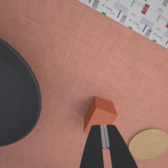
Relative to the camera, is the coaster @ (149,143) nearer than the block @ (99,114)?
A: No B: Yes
A: No
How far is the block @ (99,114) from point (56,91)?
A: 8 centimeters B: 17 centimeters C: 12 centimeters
A: 8 centimeters
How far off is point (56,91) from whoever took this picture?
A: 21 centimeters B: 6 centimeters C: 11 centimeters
A: 21 centimeters
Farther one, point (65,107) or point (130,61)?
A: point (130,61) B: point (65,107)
B: point (65,107)
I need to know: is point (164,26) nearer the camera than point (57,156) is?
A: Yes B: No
B: No
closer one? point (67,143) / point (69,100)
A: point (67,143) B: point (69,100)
B: point (69,100)
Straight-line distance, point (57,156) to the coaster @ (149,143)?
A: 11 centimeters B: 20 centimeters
B: 20 centimeters
